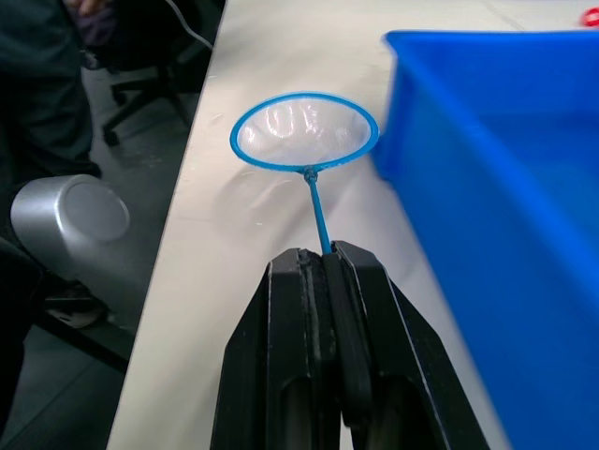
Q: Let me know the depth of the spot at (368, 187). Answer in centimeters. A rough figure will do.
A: 24cm
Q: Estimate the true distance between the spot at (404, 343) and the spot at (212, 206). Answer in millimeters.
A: 186mm
